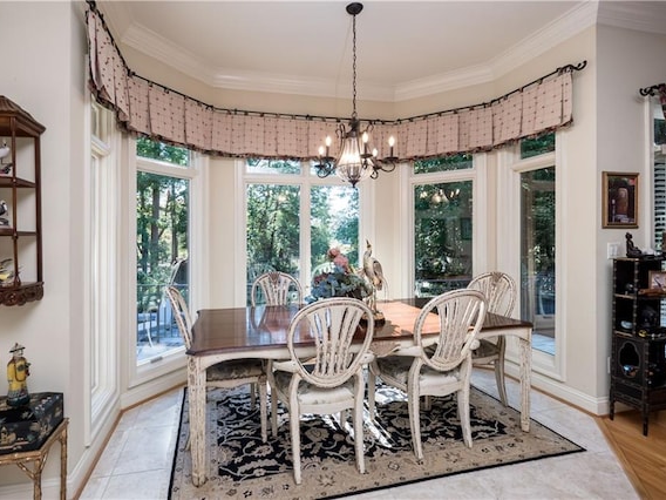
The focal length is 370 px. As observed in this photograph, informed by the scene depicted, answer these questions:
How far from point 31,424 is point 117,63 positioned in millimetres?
2278

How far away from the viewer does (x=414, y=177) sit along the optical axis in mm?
4412

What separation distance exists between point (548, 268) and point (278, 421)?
2.82 metres

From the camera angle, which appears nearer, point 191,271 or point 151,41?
point 151,41

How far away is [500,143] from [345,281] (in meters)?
2.35

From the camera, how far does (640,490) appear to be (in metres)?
2.09

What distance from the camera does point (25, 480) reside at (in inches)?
72.7

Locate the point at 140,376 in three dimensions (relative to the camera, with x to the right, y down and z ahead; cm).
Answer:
(-168, 109, 311)

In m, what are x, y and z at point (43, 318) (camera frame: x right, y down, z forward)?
(-1.55, 0.37, 1.90)

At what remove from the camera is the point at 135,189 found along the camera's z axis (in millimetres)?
3055

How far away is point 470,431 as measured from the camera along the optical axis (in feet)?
8.47

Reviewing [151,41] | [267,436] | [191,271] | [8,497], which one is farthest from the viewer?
[191,271]

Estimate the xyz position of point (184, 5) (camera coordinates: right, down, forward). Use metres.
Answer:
(-1.13, -1.85, 2.73)

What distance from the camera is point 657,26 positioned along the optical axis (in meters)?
3.10

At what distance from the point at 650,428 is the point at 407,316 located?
74.6 inches

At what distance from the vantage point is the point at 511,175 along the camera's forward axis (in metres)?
3.86

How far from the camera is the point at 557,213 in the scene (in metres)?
3.33

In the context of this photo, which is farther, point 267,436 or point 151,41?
point 151,41

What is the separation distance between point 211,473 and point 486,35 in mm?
4049

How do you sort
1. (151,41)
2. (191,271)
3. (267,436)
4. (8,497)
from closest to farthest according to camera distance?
(8,497) < (267,436) < (151,41) < (191,271)

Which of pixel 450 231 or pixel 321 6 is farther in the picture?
pixel 450 231

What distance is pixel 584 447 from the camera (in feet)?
8.18

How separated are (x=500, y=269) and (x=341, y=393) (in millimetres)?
2524
